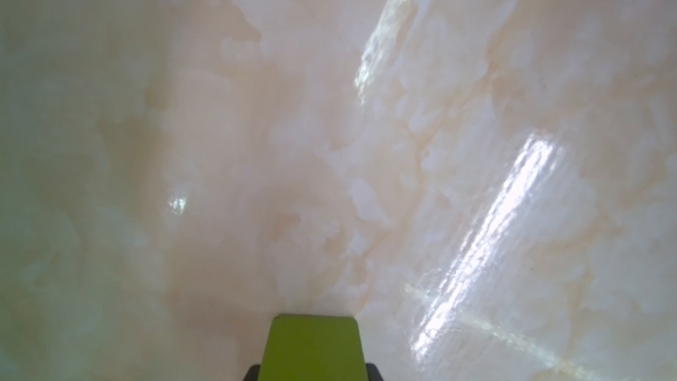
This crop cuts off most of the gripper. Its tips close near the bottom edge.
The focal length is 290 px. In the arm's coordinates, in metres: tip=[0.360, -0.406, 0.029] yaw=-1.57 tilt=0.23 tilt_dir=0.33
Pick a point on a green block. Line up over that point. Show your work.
Green block: at (312, 375)
Where the gripper would land: (311, 378)
Error right in the picture ~ 0.001 m
Error up in the picture ~ 0.012 m
Picture right, in the arm's axes = (cos(yaw), sin(yaw)) = (cos(-1.57), sin(-1.57)) = (0.001, -1.000)
Picture up, in the arm's axes = (-sin(yaw), cos(yaw)) = (1.000, 0.001)
Move = error right * picture right + error up * picture up = 0.001 * (0.001, -1.000) + 0.012 * (1.000, 0.001) = (0.012, -0.001) m
New position = tip + move = (0.360, -0.406) + (0.012, -0.001) = (0.372, -0.407) m
Length of the move = sqrt(0.012**2 + (-0.001)**2) = 0.012 m
Lined up to begin with (within 0.02 m)? 0.012 < 0.02, so yes
